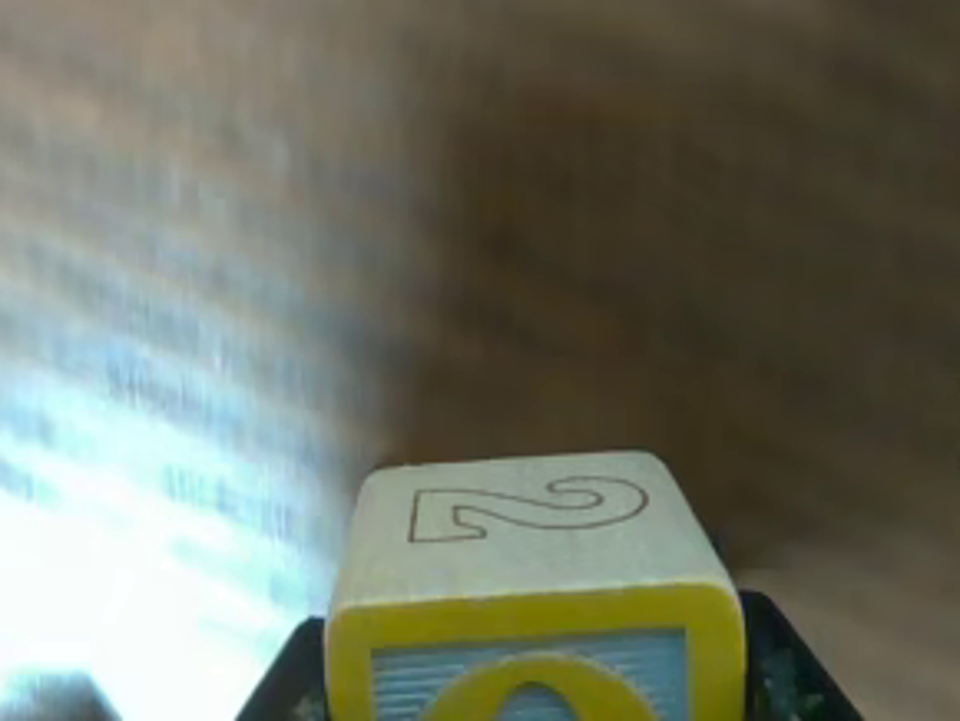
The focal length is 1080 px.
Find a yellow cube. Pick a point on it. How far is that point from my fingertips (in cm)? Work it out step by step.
Where the fingertips would meet: at (504, 706), depth ≈ 9.5 cm
Yellow cube: at (534, 633), depth ≈ 7.5 cm
Ahead = object depth − fingertip depth = 7.5 − 9.5 = -2.0 cm
Right of the fingertips ≈ 0.2 cm
Down from the fingertips ≈ -1.3 cm
Distance = √(ahead² + right² + down²) = √((-2.0)² + 0.2² + (-1.3)²) = 2.4 cm
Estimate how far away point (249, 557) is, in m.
0.104
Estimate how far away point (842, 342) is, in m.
0.103
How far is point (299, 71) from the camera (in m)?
0.096
